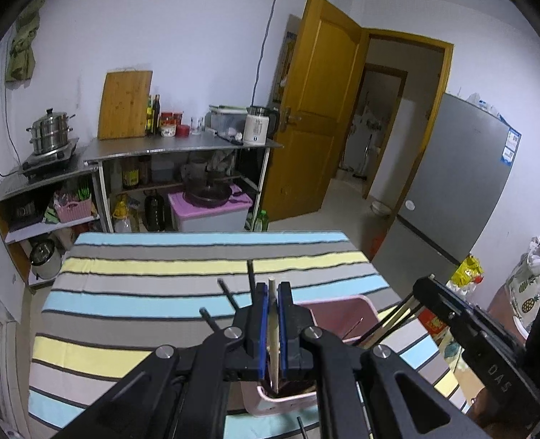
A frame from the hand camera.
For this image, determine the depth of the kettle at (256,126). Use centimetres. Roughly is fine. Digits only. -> 123
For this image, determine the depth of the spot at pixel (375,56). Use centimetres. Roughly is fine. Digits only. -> 226
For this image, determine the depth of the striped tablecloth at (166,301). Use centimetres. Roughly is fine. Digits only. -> 33
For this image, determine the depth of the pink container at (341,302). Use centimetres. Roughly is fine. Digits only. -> 24
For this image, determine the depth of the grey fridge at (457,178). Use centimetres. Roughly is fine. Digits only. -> 78
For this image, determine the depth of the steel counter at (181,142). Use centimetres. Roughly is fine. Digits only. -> 112
